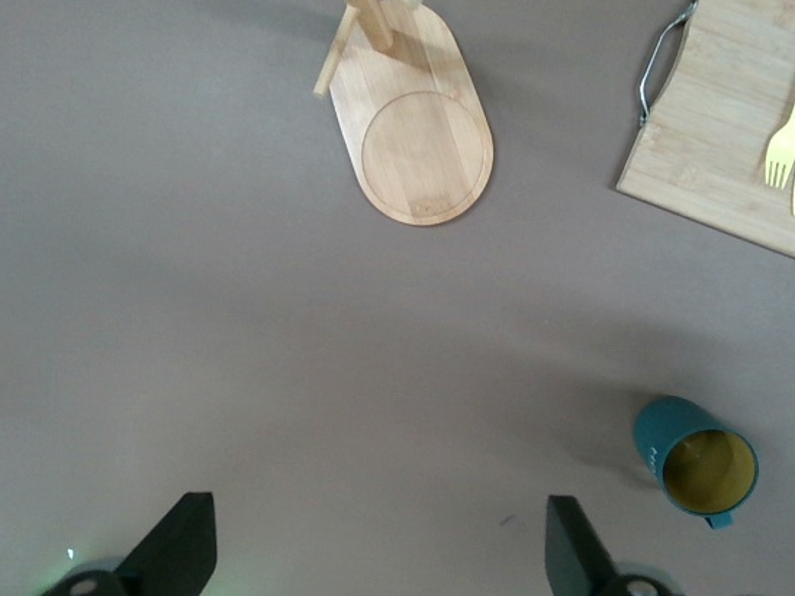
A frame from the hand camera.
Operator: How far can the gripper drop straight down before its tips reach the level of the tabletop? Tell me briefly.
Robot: The fingertips are 423 mm off the tabletop.
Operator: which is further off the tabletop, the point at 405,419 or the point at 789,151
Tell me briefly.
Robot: Of the point at 405,419 and the point at 789,151, the point at 789,151 is higher.
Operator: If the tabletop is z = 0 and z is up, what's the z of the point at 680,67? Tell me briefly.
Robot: Relative to the tabletop, the height of the point at 680,67 is 17 mm.
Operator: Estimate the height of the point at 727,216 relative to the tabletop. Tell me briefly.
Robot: The point at 727,216 is 16 mm above the tabletop.
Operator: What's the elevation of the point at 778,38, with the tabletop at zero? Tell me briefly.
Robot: The point at 778,38 is 17 mm above the tabletop.
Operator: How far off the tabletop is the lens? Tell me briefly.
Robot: The camera is 575 mm above the tabletop.
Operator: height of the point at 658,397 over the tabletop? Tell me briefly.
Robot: Relative to the tabletop, the height of the point at 658,397 is 0 mm.
